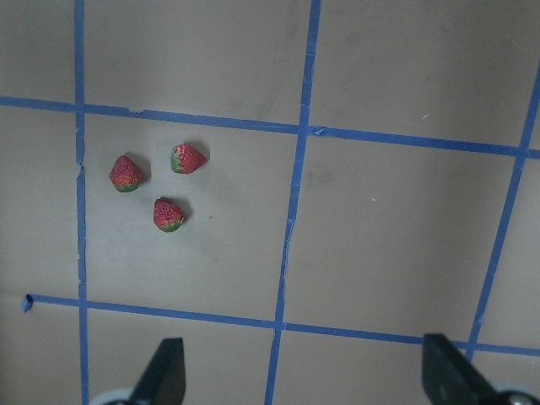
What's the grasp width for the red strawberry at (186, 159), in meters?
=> 0.039 meters
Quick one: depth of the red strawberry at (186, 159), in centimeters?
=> 40.4 centimeters
